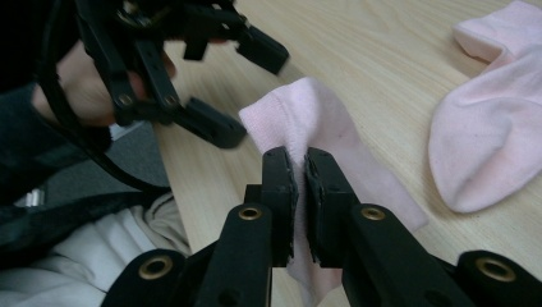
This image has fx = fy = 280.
| distance from camera to the pink sock at 307,128 (centimeters) | 9.8 |
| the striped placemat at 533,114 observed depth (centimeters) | not in view |
| pixel 464,131 depth estimate (centimeters) | 16.2 |
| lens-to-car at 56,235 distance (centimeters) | not in frame |
